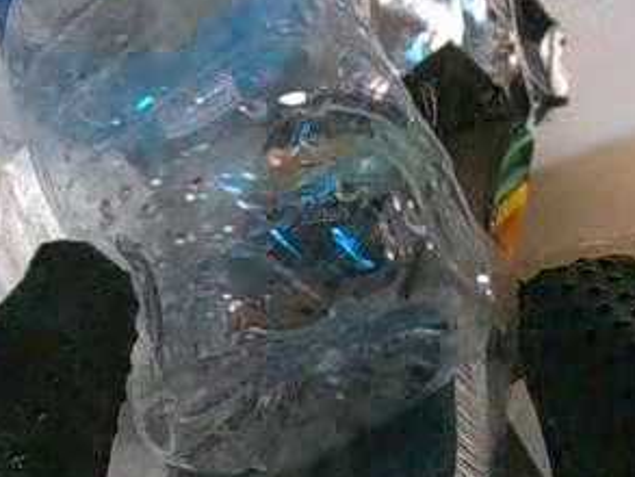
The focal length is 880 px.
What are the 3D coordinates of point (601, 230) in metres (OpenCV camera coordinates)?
(0.054, -0.001, 0.171)

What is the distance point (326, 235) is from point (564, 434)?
3.2cm

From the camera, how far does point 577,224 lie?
0.559 feet

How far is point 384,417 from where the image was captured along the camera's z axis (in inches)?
4.16

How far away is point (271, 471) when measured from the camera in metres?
0.11

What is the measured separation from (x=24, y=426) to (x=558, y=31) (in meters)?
0.15

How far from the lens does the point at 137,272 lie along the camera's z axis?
10.4 centimetres

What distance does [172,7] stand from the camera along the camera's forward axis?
10.9 cm

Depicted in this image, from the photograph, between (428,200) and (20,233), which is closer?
(428,200)

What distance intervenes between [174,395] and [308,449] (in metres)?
0.02

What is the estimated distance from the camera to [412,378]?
103 millimetres

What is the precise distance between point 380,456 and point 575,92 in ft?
0.34

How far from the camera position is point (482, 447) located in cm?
10.7

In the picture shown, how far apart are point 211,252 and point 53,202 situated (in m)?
0.03

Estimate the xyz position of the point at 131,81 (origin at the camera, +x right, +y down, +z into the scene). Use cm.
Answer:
(-2.4, -2.0, 10.9)

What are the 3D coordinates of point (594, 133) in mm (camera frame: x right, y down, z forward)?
(56, -21, 181)

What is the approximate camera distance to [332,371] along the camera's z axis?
101 millimetres

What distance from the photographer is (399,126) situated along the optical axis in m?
0.10
